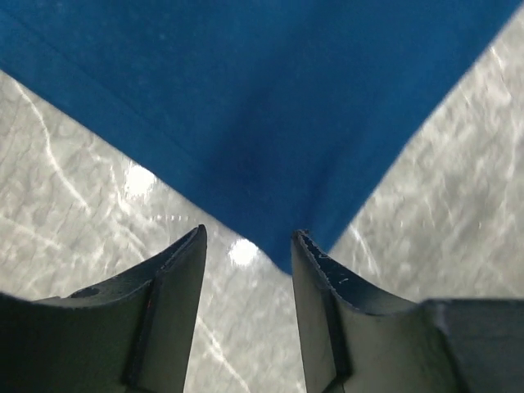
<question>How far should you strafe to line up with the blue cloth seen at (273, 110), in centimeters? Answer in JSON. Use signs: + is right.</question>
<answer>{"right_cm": 1.3}</answer>
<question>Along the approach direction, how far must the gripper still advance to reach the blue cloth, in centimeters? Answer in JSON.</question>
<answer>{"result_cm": 8.5}</answer>
